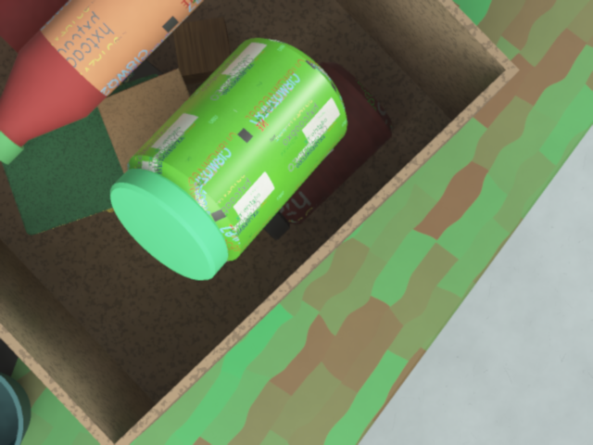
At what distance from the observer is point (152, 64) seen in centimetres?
89.6

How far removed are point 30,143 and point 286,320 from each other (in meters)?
0.226

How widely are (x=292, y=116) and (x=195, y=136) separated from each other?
5.5 centimetres

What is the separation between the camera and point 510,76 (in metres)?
0.677

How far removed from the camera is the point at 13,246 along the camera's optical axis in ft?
2.915

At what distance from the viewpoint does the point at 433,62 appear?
2.631 feet

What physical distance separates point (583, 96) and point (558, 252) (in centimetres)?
86.7

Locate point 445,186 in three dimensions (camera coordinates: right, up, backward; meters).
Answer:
(0.106, 0.025, -0.894)

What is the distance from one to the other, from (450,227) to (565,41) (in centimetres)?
15.7

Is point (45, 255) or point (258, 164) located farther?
point (45, 255)

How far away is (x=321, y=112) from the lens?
0.691 m

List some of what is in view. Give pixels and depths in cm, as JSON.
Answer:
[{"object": "block", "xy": [201, 48], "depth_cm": 86.0}]

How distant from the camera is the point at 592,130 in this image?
174.9cm

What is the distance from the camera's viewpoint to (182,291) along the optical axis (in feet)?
2.909

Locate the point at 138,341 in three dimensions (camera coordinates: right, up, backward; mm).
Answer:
(-111, -84, -885)

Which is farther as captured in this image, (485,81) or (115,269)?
(115,269)

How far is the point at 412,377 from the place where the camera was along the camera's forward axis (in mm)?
1730
